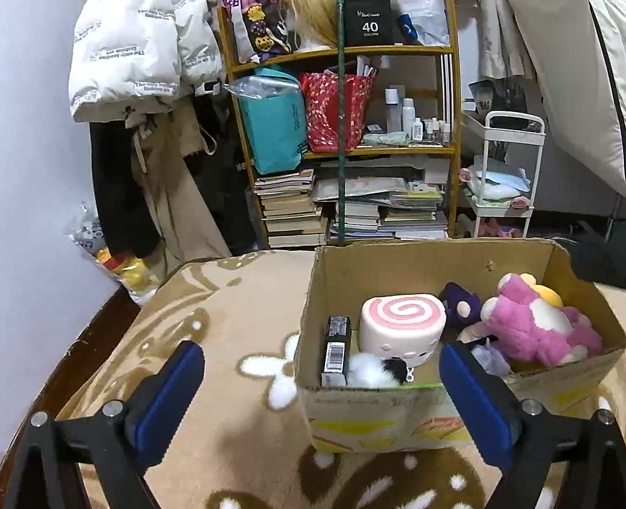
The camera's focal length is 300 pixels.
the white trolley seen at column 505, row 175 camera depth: 0.774 m
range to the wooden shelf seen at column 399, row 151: 0.867 m
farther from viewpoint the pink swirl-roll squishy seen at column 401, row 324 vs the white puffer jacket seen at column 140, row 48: the white puffer jacket
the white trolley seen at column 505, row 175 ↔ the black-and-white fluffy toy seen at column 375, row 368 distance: 0.844 m
